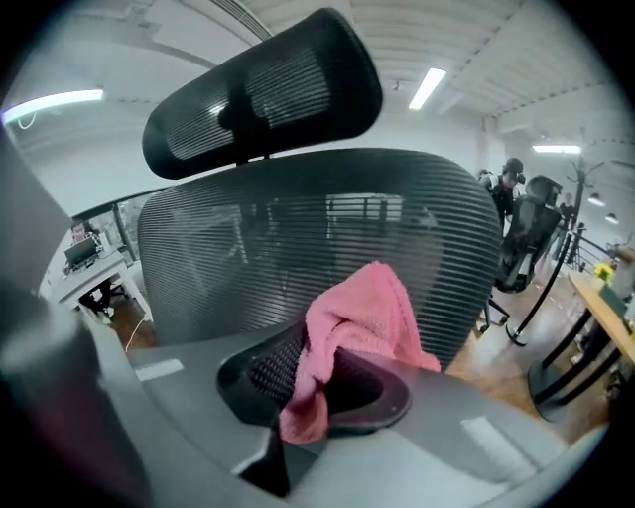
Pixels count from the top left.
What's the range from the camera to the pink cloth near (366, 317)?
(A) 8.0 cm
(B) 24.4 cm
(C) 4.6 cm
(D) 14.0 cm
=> A
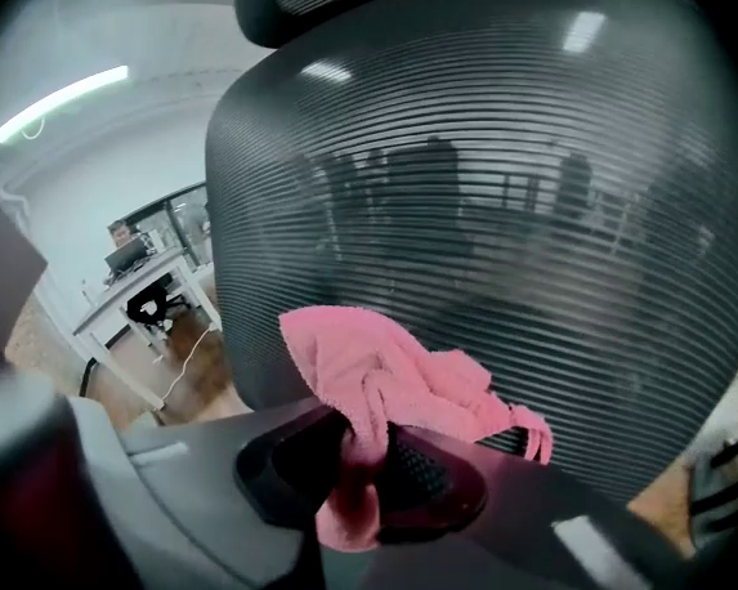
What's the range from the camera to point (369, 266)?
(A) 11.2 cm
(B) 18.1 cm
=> A
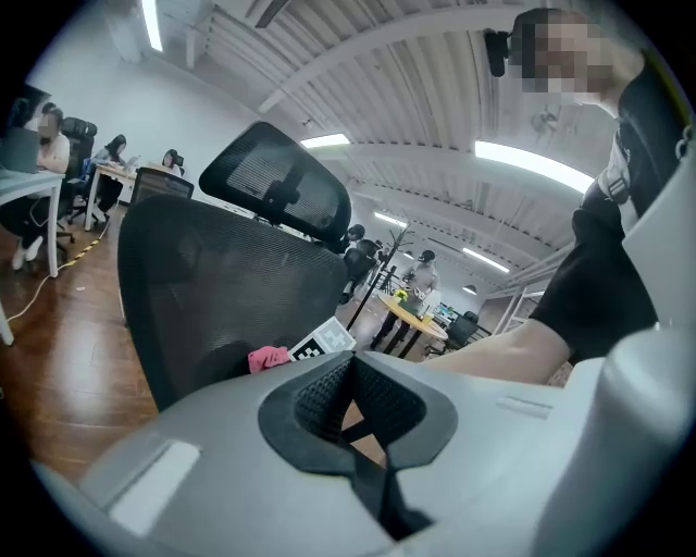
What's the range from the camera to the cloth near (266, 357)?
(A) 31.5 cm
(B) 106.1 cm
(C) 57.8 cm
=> A
